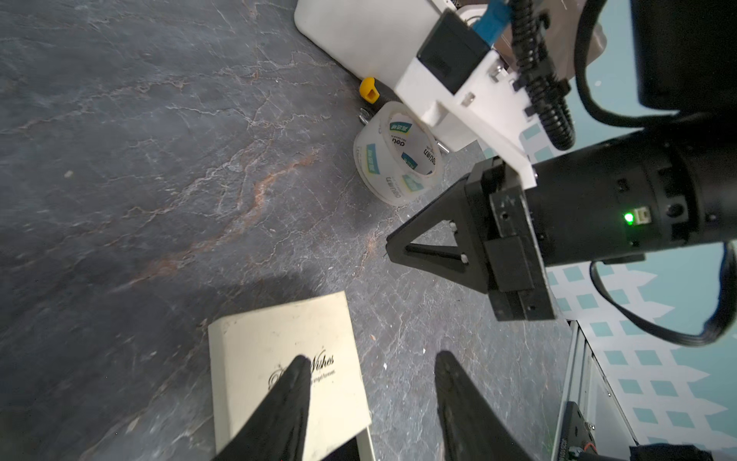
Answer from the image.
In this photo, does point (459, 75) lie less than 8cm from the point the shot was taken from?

nope

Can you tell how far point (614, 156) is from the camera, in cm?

about 12.4cm

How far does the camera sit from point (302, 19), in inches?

about 11.6in

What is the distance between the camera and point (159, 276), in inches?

about 5.9in

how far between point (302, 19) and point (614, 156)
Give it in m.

about 0.322m

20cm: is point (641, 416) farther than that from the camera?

yep

